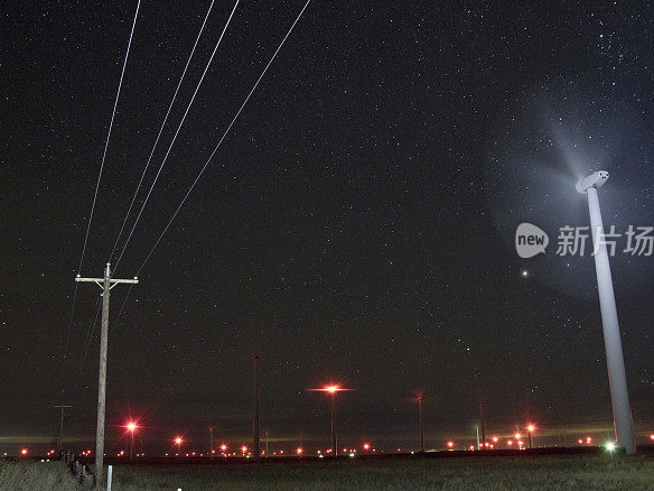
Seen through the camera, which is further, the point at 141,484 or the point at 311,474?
the point at 311,474

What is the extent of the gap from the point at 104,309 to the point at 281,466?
27.2 meters

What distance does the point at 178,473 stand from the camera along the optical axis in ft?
152

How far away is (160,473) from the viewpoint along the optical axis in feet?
153

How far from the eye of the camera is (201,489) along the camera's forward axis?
32.4 meters

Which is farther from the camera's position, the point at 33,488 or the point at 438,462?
the point at 438,462

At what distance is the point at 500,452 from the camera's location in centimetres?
6029

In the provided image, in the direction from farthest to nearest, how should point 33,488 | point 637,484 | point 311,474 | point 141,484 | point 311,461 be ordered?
point 311,461 > point 311,474 > point 141,484 > point 637,484 > point 33,488

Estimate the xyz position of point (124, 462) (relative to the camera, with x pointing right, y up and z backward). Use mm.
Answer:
(-19476, -20884, -76235)

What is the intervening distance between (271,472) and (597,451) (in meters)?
19.2

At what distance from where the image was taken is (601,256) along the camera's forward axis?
1606 inches

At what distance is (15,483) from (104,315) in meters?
8.44

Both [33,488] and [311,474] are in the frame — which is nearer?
[33,488]

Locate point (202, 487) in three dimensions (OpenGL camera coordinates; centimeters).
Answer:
(-534, -1032, -3390)

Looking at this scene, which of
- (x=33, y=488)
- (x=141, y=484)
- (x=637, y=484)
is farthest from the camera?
(x=141, y=484)

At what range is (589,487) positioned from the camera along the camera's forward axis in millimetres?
26757

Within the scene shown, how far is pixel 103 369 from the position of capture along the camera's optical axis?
28619mm

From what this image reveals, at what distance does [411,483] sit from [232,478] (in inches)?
476

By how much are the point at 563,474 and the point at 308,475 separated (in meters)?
14.2

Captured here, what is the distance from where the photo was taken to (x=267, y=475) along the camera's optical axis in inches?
1652

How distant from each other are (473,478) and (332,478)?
24.4 feet

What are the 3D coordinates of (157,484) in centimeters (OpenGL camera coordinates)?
(-754, -1062, -3518)

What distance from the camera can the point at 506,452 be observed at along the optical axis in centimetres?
5904
